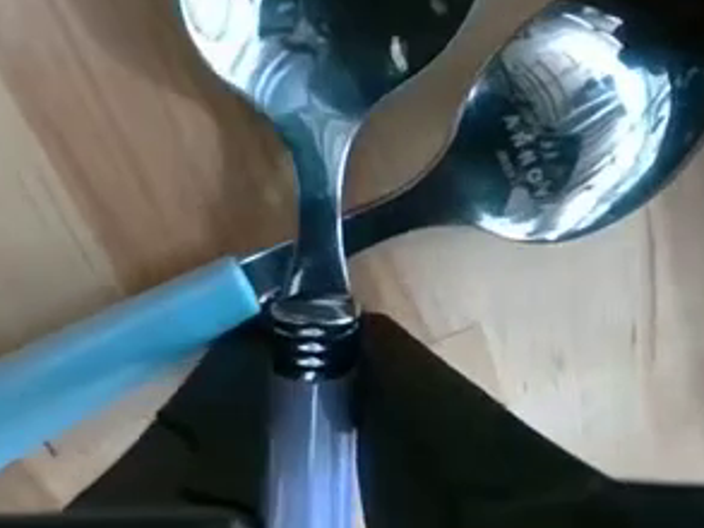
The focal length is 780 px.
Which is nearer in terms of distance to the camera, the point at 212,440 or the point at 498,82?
the point at 212,440

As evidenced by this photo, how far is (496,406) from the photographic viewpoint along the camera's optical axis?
3.14 inches

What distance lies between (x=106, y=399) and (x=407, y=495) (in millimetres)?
44

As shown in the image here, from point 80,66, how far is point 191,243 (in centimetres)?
2.6

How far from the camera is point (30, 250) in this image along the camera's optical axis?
9.1cm

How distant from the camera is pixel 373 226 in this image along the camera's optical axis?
0.095 m

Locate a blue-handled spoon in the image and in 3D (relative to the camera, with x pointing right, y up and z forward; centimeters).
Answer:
(1, 390), at (-4.2, -1.5, 9.0)

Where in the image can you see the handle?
(306,416)

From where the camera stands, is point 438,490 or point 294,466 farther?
point 294,466

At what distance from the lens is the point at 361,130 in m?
0.091

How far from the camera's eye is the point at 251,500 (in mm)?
61

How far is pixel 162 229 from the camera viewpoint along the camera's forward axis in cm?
9.4

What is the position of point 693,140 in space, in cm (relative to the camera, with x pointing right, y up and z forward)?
(4.1, 1.5, 10.1)

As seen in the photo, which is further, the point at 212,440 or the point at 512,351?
the point at 512,351

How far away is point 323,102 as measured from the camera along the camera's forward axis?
0.083 metres

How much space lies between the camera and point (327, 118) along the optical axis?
84 mm

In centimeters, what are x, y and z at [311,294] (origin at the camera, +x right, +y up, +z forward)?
(-0.5, -0.4, 9.5)
